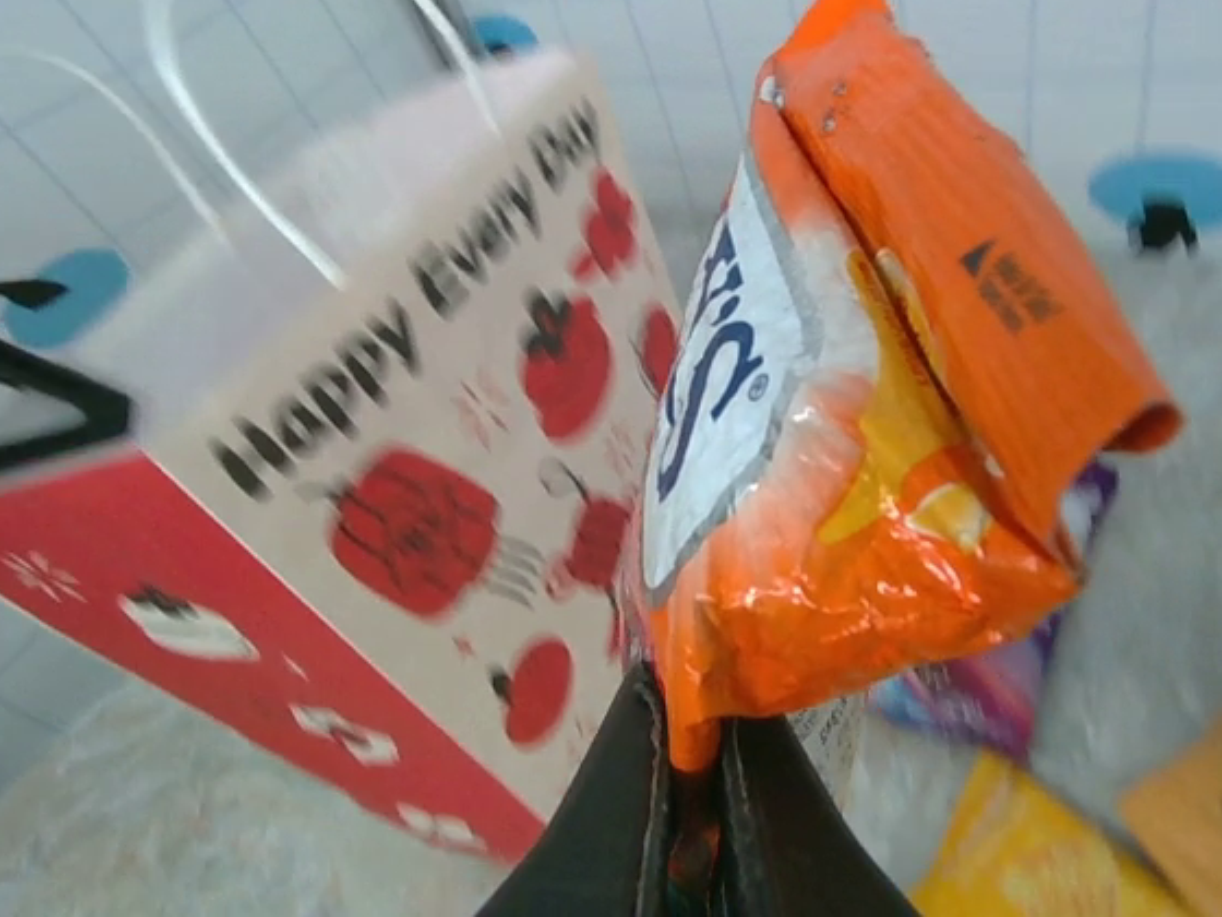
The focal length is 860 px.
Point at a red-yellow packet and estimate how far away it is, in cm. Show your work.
Location: (1004, 300)
Opposite edges: (891, 287), (1048, 196)
Span in the image = sqrt((1048 - 891)^2 + (287 - 196)^2) = 181 px
True span: about 1.6 cm
Depth = focal length * true span / span in the image = 860 * 1.6 / 181 = 7.6 cm
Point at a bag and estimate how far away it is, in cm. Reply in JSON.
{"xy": [350, 533], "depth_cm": 24.2}
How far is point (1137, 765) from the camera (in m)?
0.346
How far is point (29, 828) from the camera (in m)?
0.515
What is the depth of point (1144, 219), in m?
0.552
